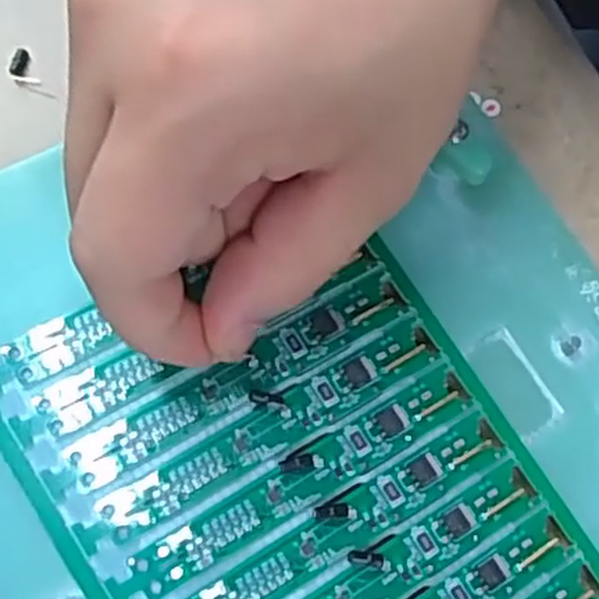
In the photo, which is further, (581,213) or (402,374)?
(581,213)

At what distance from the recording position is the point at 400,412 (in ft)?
0.726

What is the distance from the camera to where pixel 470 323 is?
0.772 feet

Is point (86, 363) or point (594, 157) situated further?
point (594, 157)

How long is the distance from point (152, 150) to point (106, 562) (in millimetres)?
105

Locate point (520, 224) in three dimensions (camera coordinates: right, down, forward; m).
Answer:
(0.069, -0.022, 0.247)

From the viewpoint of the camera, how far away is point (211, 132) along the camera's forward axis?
0.528 ft

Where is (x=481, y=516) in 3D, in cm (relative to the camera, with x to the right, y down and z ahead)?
(5.0, 6.0, 21.0)

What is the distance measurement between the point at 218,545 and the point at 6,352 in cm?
7.7

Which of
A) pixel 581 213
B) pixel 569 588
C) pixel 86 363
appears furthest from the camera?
pixel 581 213

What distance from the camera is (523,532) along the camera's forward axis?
209mm

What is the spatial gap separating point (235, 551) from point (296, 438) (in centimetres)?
3.5

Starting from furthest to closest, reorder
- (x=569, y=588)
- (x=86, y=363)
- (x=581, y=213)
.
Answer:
(x=581, y=213) > (x=86, y=363) > (x=569, y=588)

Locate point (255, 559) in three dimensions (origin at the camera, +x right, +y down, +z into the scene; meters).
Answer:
(-0.012, 0.068, 0.203)

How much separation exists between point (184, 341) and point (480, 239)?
98mm

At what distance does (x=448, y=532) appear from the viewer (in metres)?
0.207

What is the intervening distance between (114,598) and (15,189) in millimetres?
117

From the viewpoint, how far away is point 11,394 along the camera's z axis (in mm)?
220

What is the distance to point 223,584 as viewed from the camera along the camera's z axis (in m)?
0.200

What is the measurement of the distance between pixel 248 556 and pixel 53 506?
0.052 meters

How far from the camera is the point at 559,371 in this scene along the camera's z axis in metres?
0.230

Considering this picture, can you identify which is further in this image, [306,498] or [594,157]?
[594,157]

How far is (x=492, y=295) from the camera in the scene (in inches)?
9.41
